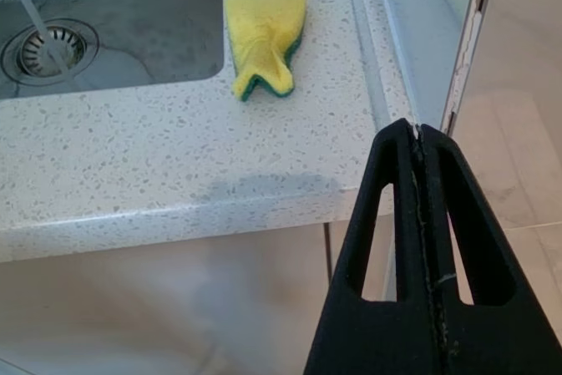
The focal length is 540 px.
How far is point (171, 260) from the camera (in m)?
0.38
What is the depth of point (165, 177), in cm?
33.0
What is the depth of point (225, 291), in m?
0.44
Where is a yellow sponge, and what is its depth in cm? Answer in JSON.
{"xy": [263, 12], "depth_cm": 38.5}
